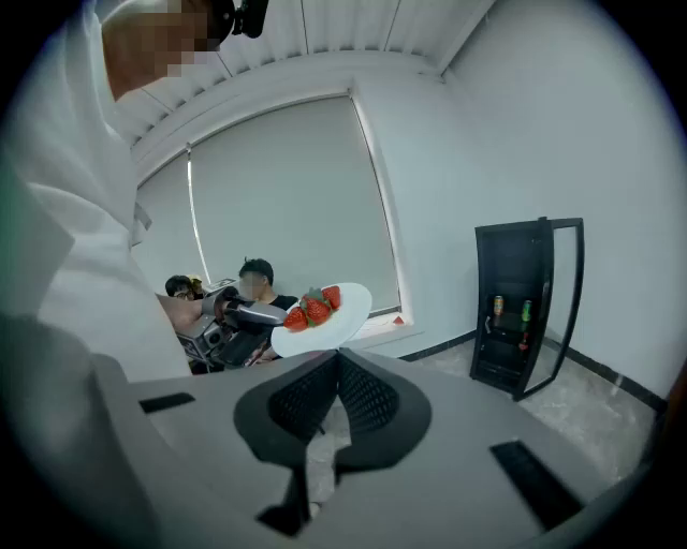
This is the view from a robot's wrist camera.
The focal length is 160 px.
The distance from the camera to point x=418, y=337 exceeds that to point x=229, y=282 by 96.4 centimetres.
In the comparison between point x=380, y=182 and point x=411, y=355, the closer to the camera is point x=380, y=182.
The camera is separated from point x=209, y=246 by 117.1 centimetres.
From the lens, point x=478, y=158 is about 98.5 centimetres away.
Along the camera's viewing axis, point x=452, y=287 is 116.5 centimetres out.
